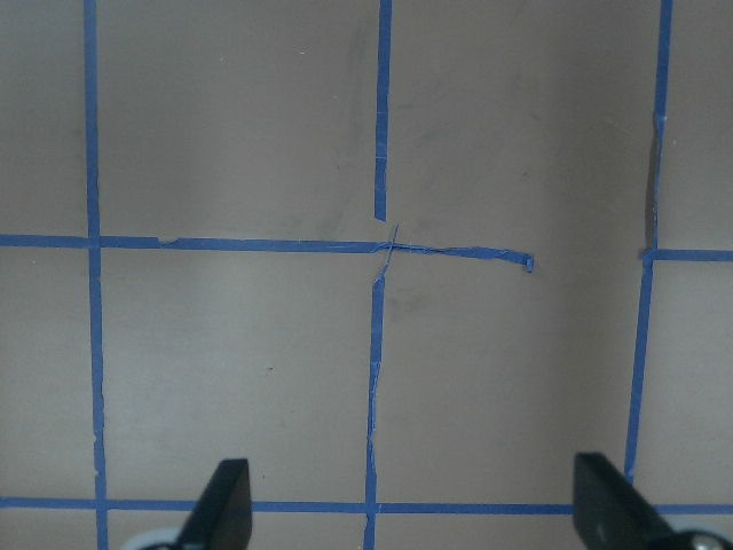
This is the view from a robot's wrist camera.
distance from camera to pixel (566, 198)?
458 millimetres.
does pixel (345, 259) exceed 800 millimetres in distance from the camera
Nope.
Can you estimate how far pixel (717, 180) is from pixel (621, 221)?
91 millimetres.
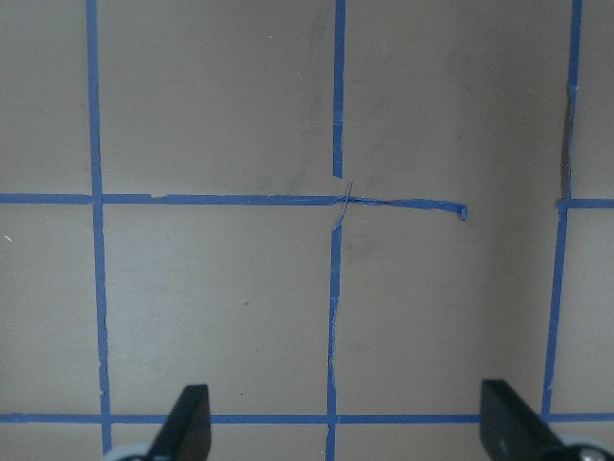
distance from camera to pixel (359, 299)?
470 millimetres.
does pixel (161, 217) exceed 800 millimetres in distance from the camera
Nope.
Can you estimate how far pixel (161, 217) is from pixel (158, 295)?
82 millimetres.
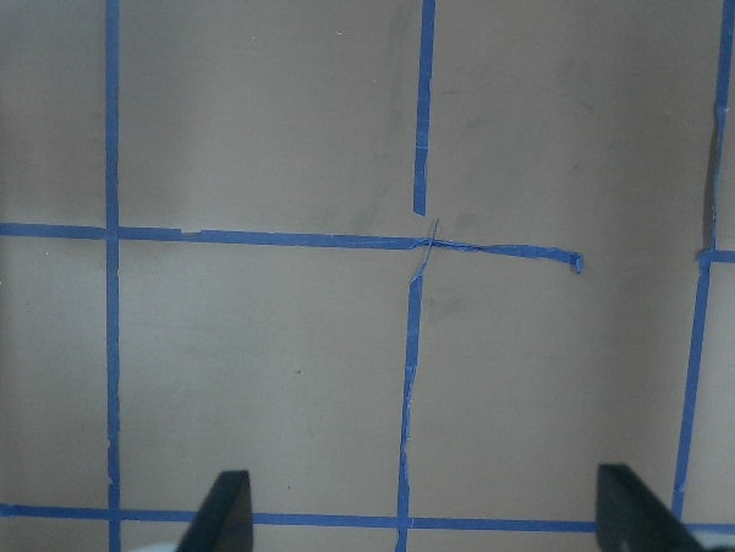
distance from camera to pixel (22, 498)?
479 millimetres.
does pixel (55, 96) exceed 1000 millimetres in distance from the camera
Nope.
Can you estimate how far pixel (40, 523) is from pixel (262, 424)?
207 millimetres.
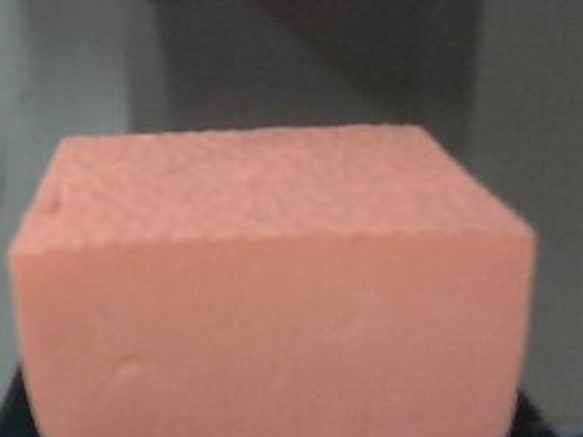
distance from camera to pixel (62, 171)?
141 millimetres.
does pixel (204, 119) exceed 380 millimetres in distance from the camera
Nope.
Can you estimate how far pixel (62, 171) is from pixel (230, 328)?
41 millimetres.
